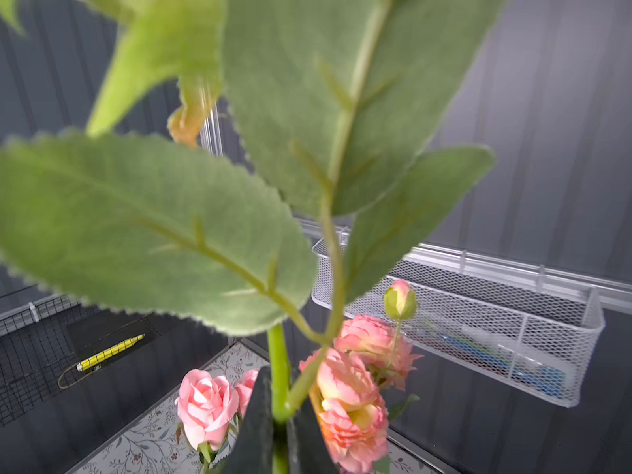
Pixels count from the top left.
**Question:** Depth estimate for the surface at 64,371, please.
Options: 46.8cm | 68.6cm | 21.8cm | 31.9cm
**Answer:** 46.8cm

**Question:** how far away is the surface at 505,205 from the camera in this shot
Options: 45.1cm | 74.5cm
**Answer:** 45.1cm

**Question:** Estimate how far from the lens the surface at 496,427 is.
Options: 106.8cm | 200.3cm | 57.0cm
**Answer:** 57.0cm

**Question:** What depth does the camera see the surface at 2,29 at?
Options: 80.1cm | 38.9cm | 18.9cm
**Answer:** 38.9cm

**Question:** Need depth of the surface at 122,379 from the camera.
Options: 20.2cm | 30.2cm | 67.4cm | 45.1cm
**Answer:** 67.4cm

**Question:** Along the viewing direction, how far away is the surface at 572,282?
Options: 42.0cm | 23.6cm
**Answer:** 42.0cm

